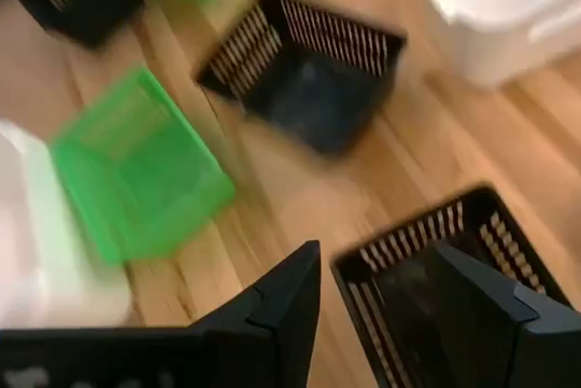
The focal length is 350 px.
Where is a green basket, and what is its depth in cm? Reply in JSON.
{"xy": [147, 184], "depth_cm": 34.2}
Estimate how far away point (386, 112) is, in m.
0.307
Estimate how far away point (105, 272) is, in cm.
30.0
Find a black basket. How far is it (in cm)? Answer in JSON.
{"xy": [300, 64], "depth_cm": 34.5}
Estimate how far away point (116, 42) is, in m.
0.425
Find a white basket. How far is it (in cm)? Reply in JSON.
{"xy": [499, 36], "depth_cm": 22.5}
